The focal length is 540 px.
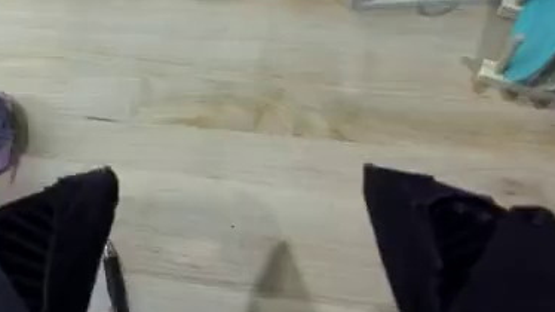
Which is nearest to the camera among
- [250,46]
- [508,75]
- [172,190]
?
[508,75]

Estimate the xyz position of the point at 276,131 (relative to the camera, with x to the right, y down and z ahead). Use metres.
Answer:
(-0.001, -0.022, 0.484)

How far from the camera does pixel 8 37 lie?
1.769 feet

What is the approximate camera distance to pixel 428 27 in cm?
50.1

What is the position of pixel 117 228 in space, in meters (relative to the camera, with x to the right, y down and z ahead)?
(-0.141, 0.063, 0.471)

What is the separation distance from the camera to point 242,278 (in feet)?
1.477

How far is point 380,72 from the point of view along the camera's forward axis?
493 mm

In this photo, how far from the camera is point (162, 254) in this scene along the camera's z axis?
1.513 ft

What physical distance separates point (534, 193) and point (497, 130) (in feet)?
0.193

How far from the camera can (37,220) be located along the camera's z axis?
147 mm

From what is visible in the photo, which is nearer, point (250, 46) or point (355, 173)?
point (355, 173)

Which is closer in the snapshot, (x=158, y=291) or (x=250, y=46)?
(x=158, y=291)

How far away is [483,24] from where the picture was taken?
0.497m

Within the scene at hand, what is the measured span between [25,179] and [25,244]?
0.390 meters

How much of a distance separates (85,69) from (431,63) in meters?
0.326

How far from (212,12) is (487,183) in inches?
11.53

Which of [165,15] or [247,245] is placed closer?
[247,245]

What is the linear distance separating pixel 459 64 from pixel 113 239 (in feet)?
1.116

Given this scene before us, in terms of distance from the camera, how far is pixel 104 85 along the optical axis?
0.513 meters

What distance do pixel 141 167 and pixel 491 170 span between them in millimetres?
299

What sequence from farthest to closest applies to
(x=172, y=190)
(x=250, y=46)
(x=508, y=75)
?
(x=250, y=46) > (x=172, y=190) > (x=508, y=75)

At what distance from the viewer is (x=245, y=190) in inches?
18.56

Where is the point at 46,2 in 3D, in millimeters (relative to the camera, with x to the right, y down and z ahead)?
(-242, -161, 547)
